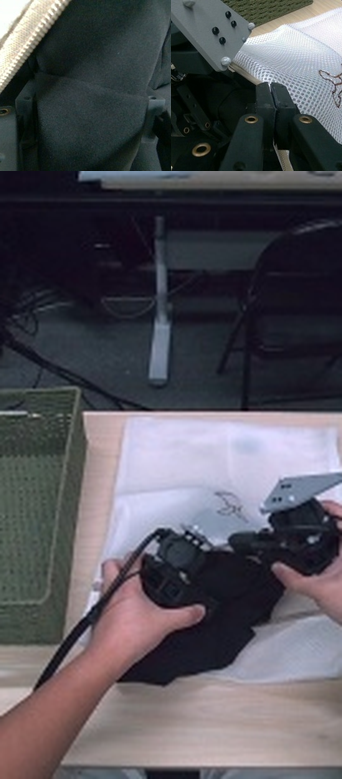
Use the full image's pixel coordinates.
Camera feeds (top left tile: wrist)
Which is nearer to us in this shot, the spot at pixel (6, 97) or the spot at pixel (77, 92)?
The spot at pixel (77, 92)
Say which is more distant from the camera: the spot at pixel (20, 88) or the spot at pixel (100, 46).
The spot at pixel (20, 88)
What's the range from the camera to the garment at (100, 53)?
7.5 cm
